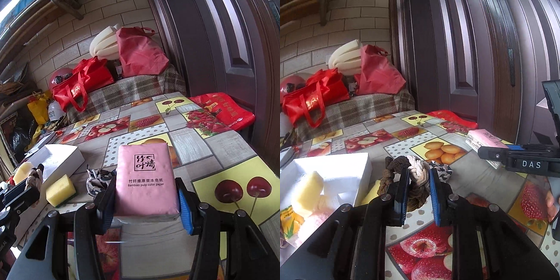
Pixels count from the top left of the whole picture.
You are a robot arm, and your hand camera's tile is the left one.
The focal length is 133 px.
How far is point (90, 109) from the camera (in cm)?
72.6
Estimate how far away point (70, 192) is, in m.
0.201
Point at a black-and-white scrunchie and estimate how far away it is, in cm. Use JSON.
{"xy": [97, 180], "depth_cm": 18.0}
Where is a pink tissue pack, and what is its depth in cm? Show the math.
Pixel: (146, 180)
Edges: (115, 181), (175, 179)
Apparent size = sqrt((175 - 115)^2 + (181 - 179)^2) = 60 px
Real size: about 4.8 cm
Distance = focal length * real size / apparent size = 133 * 4.8 / 60 = 10.6 cm
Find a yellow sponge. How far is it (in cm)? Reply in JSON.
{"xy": [61, 190], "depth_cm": 18.9}
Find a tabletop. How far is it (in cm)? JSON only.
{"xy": [202, 148], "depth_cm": 22.4}
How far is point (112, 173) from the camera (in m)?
0.217
